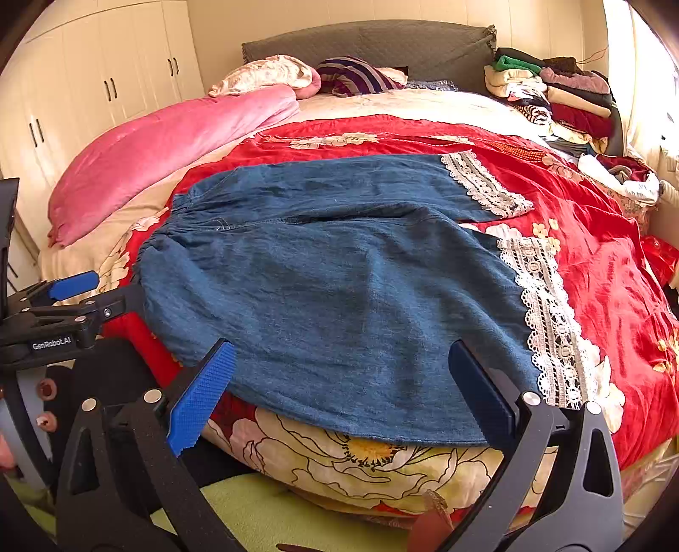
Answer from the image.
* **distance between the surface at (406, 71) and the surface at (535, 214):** 75.2 inches
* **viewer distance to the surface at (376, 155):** 16.0 inches
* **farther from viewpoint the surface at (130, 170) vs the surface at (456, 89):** The surface at (456, 89)
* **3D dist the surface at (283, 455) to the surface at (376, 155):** 16.8 inches
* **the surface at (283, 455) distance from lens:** 6.1 inches
